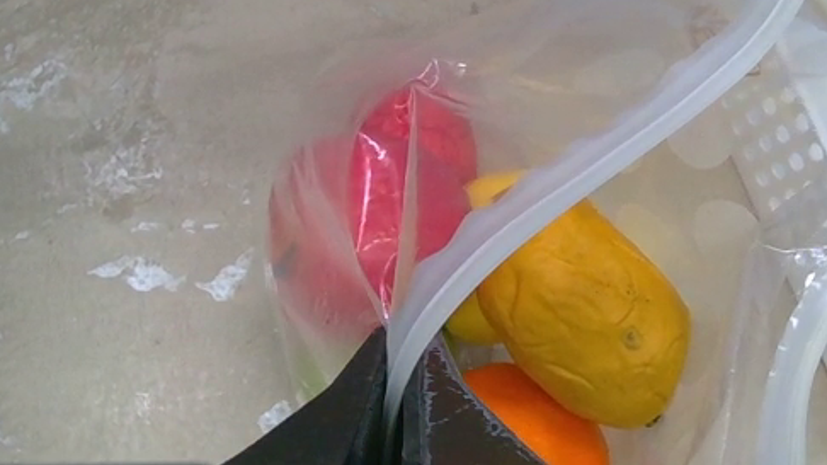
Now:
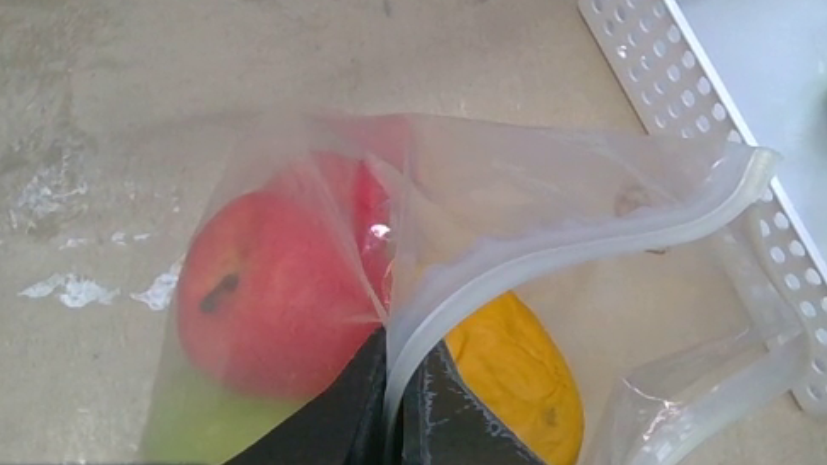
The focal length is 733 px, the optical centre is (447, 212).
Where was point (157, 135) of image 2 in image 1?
[234, 125]
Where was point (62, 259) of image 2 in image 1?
[132, 242]
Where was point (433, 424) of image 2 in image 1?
on the gripper
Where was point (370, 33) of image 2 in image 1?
[455, 36]
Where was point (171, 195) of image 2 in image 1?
[243, 186]
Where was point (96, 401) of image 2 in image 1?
[154, 385]
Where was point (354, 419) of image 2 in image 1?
on the gripper
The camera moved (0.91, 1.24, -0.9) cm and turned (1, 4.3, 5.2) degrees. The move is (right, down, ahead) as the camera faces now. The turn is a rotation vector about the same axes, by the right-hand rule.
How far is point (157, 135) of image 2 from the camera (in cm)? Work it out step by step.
In image 1: (234, 125)
Lens distortion: small
Corrected for the turn = (234, 125) rotated by (-1, -4.3, -5.2) degrees = (167, 159)
Parallax in y = 159 − 135 = 24 px
Pixels from centre = 159 − 212 = -53 px
Depth = (focal length × move down − pixels from centre × move ahead) / parallax = (733 × 1.24 − (-53) × (-0.9)) / 24 = (908.92 − 47.7) / 24 = 861.22 / 24 = 35.9 cm
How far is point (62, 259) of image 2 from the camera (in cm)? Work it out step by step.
In image 1: (132, 242)
Lens distortion: small
Corrected for the turn = (132, 242) rotated by (-1, -4.3, -5.2) degrees = (69, 288)
Parallax in y = 288 − 259 = 29 px
Pixels from centre = 288 − 212 = 76 px
Depth = (focal length × move down − pixels from centre × move ahead) / parallax = (733 × 1.24 − 76 × (-0.9)) / 29 = (908.92 − (-68.4)) / 29 = 977.32 / 29 = 33.7 cm
